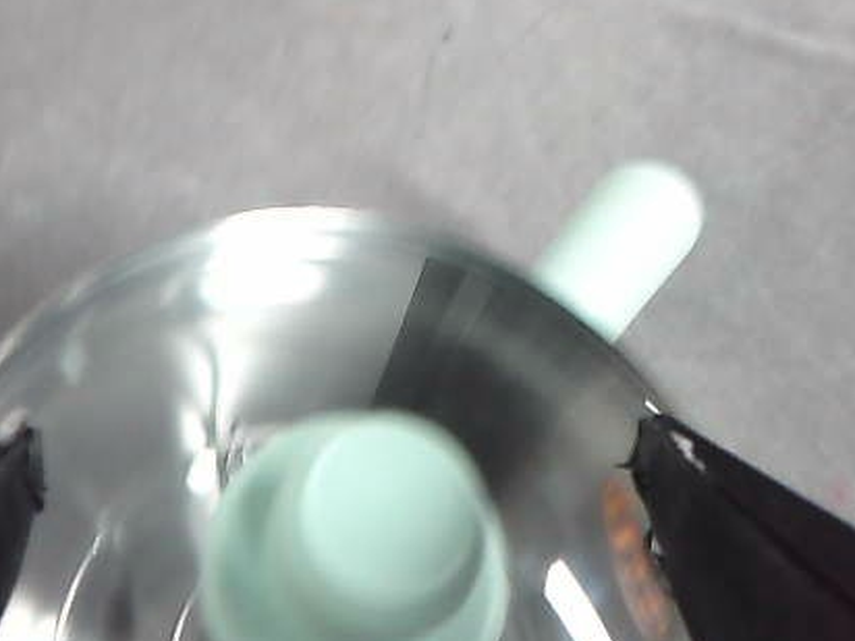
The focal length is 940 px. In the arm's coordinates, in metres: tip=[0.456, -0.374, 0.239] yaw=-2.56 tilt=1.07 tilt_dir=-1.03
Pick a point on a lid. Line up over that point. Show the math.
Lid: at (162, 376)
Spot straight below the gripper: (340, 498)
Gap right in the picture ≈ -0.034 m
Gap up in the picture ≈ 0.045 m
Picture right, in the arm's axes = (cos(yaw), sin(yaw)) = (cos(-2.56), sin(-2.56)) = (-0.836, -0.549)
Picture up, in the arm's axes = (-sin(yaw), cos(yaw)) = (0.549, -0.836)
Move = gap right * picture right + gap up * picture up = -0.034 * (-0.836, -0.549) + 0.045 * (0.549, -0.836) = (0.053, -0.019) m
Target = tip + move = (0.456, -0.374) + (0.053, -0.019) = (0.509, -0.393) m
Distance to move = sqrt(0.053^2 + (-0.019)^2) = 0.056 m
Already lined up (within 0.02 m)? 0.056 >= 0.02, so no
